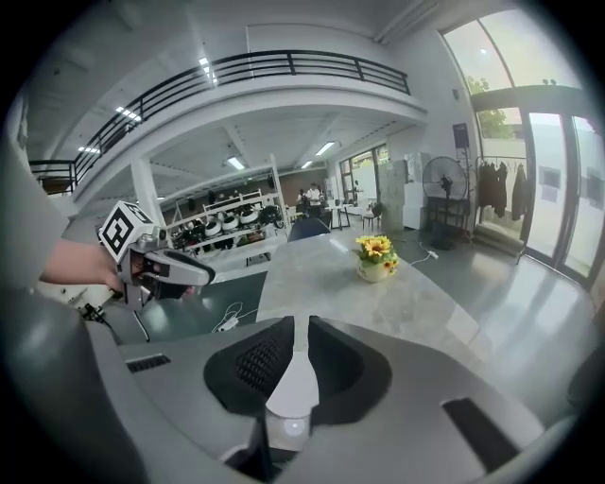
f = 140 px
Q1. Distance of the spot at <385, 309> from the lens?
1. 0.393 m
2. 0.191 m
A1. 1

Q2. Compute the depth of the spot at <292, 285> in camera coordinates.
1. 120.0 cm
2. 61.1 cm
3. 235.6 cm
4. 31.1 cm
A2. 2

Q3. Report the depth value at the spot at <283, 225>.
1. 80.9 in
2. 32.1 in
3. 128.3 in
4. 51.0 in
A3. 1

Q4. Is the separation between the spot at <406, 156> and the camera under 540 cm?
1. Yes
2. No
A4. 1

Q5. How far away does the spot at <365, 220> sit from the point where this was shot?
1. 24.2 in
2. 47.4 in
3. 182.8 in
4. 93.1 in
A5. 3

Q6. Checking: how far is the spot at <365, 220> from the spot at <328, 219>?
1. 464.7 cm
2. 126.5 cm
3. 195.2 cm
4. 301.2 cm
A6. 4

